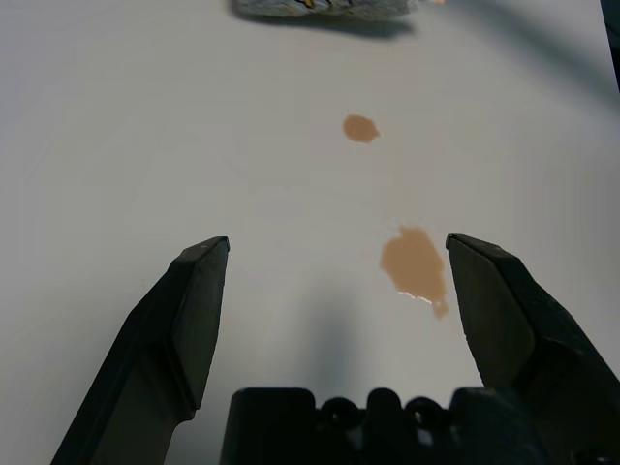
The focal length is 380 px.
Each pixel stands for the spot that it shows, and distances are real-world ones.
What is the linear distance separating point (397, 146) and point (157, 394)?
0.790 feet

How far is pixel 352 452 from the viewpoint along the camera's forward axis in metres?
0.053

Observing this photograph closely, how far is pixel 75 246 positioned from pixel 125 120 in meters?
0.094

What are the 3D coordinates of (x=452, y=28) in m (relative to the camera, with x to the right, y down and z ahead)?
(0.150, -0.216, 0.398)

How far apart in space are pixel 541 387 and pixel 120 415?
0.261 ft

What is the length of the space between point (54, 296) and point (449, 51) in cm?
37.9

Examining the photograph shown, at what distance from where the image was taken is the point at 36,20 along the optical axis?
275mm

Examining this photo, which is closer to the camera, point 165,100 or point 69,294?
point 69,294

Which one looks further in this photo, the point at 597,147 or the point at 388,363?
the point at 597,147

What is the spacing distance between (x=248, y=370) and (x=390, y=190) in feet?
0.476

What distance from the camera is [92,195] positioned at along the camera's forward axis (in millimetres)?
205

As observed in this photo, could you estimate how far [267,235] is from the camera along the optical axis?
21.4 centimetres

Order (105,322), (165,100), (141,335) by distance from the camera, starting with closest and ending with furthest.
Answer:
(141,335) < (105,322) < (165,100)

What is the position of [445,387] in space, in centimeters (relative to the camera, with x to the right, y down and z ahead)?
(6.5, 7.4, 18.4)

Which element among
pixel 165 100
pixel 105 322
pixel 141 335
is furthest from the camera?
pixel 165 100

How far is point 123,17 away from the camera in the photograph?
299mm

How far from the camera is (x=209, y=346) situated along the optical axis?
101 mm

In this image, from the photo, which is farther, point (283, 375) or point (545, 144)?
point (545, 144)

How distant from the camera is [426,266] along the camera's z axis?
0.732ft

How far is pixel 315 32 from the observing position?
34.2 cm

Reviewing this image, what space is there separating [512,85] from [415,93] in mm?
112

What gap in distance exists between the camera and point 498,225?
253mm

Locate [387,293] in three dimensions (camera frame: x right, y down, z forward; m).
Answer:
(0.042, 0.032, 0.208)
